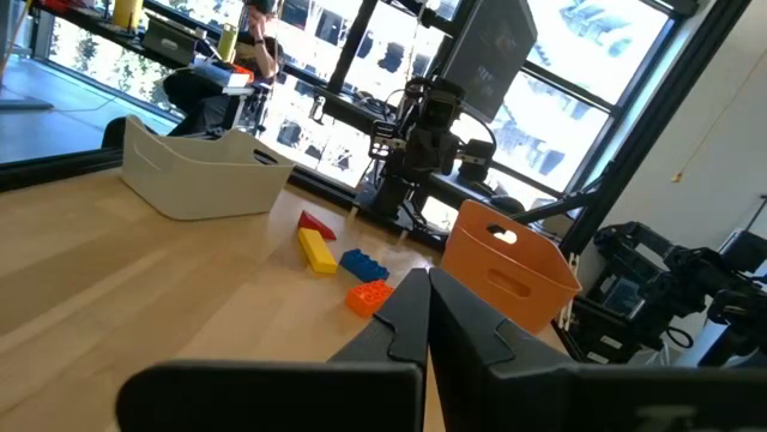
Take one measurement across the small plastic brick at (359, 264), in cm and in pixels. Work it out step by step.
Actual size ~ 6.5 cm
Opposite edges: (344, 253), (380, 279)
Size in the image = sqrt((380 - 344)**2 + (279 - 253)**2) = 44 px
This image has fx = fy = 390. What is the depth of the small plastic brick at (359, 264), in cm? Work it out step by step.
Distance = focal length * actual size / size in the image = 390 * 6.5 / 44 = 57.6 cm
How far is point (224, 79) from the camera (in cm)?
194.4
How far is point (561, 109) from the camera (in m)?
3.449
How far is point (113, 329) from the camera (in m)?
0.297
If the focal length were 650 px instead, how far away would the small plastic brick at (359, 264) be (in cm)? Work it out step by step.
Distance = focal length * actual size / size in the image = 650 * 6.5 / 44 = 96.0 cm
